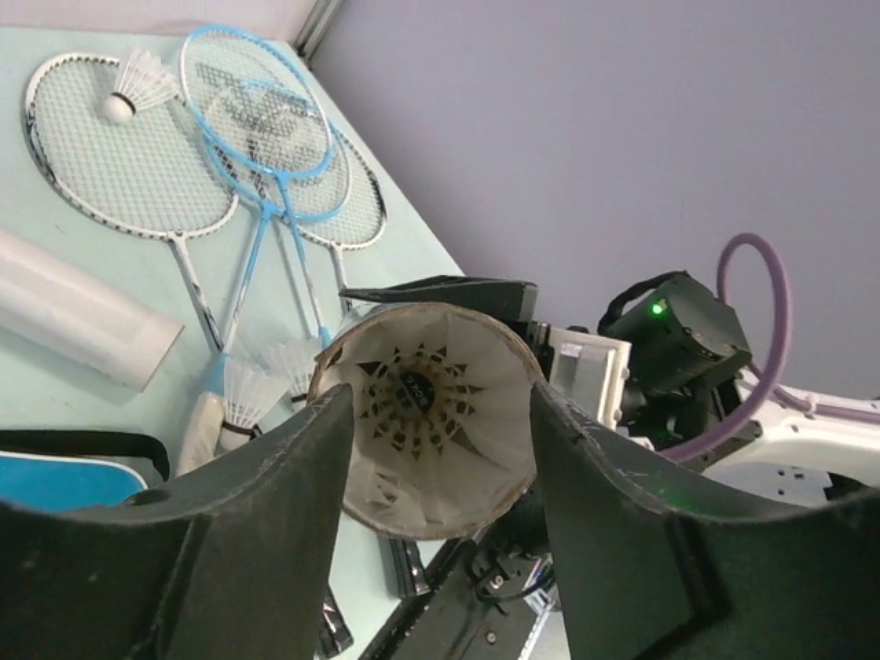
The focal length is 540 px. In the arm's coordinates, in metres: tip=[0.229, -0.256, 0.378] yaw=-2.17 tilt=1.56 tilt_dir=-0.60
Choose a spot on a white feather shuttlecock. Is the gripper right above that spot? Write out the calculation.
White feather shuttlecock: pixel (292, 360)
Where the gripper would land: (383, 436)
Gap right in the picture ~ 0.060 m (measured in the arm's xy plane; from this camera angle, the point appears left of the landing spot)
Gap up in the picture ~ 0.224 m
Picture right, in the arm's axes = (cos(yaw), sin(yaw)) = (cos(-2.17), sin(-2.17)) = (-0.564, -0.826)
Picture up, in the arm's axes = (-sin(yaw), cos(yaw)) = (0.826, -0.564)
Move = gap right * picture right + gap up * picture up = 0.060 * (-0.564, -0.826) + 0.224 * (0.826, -0.564) = (0.151, -0.176) m
New position = tip + move = (0.229, -0.256) + (0.151, -0.176) = (0.380, -0.432) m
Distance to move = sqrt(0.151**2 + (-0.176)**2) = 0.232 m
Lined up (within 0.02 m)? 0.232 >= 0.02, so no
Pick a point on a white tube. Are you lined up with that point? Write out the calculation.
White tube: pixel (57, 305)
Where the gripper would land: (383, 436)
Gap right in the picture ~ -0.128 m
Gap up in the picture ~ 0.185 m
Picture right, in the arm's axes = (cos(yaw), sin(yaw)) = (cos(-2.17), sin(-2.17)) = (-0.564, -0.826)
Picture up, in the arm's axes = (-sin(yaw), cos(yaw)) = (0.826, -0.564)
Move = gap right * picture right + gap up * picture up = -0.128 * (-0.564, -0.826) + 0.185 * (0.826, -0.564) = (0.225, 0.001) m
New position = tip + move = (0.229, -0.256) + (0.225, 0.001) = (0.454, -0.255) m
Distance to move = sqrt(0.225**2 + 0.001**2) = 0.225 m
Lined up (within 0.02 m)? 0.225 >= 0.02, so no
